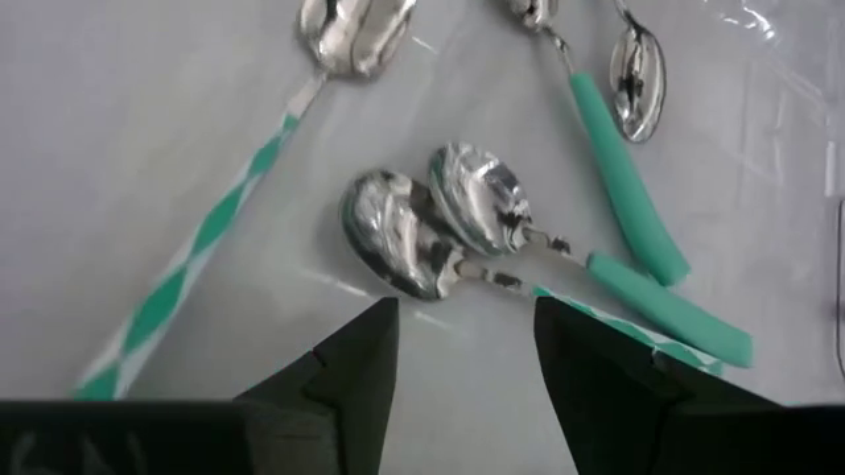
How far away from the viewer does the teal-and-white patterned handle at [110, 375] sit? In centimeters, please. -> 11.1 centimeters
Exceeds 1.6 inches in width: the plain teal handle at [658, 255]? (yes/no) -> no
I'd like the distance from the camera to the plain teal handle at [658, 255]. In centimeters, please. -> 19.8 centimeters
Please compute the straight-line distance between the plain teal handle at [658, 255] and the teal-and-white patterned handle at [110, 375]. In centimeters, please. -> 21.2 centimeters
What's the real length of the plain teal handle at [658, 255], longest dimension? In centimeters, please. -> 10.5 centimeters
